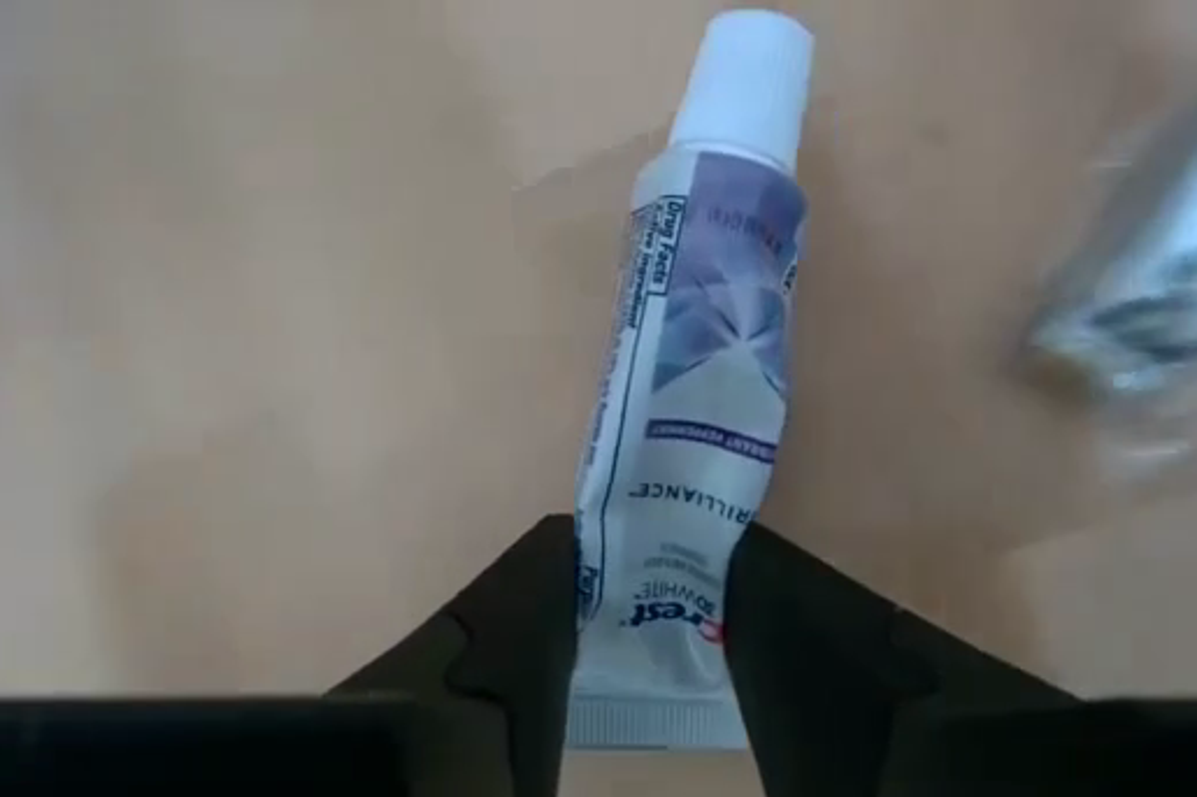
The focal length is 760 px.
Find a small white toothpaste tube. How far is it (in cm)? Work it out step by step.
Location: (691, 414)
Edge pixels: (607, 371), (787, 393)
Apparent size = sqrt((787 - 607)**2 + (393 - 371)**2) = 181 px
Physical size ~ 2.3 cm
Depth = focal length * physical size / apparent size = 760 * 2.3 / 181 = 9.7 cm
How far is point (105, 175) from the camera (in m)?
0.137
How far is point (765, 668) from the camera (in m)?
0.084
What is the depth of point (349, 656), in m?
0.122
